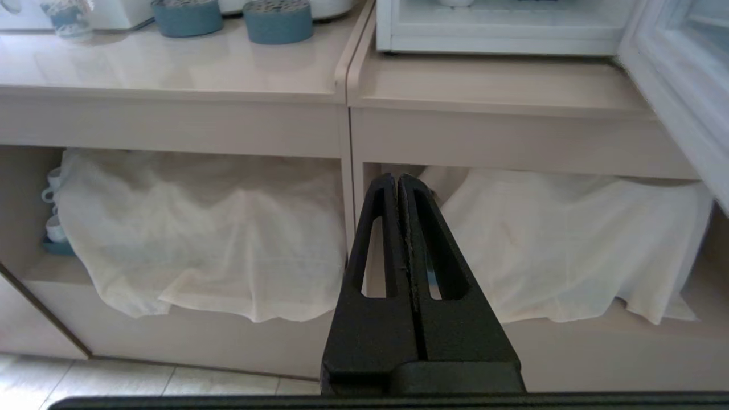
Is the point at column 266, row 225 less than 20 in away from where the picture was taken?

No

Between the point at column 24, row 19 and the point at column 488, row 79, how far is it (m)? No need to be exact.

0.86 m

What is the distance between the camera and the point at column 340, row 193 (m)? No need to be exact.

0.80 m

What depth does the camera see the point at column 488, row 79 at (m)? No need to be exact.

0.51 m

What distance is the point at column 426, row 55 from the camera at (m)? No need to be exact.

0.58 m

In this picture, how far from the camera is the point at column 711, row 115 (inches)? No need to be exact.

13 in

